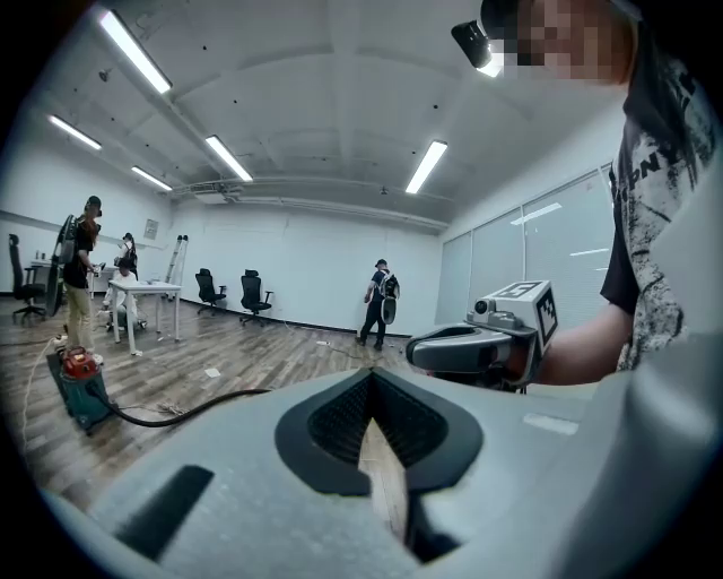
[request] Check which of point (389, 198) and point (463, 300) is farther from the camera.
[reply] point (389, 198)
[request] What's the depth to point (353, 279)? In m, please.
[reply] roughly 3.72 m
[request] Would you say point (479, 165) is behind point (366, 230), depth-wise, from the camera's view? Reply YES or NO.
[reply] NO
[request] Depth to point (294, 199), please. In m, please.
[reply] roughly 3.16 m
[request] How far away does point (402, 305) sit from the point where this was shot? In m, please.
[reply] roughly 3.79 m
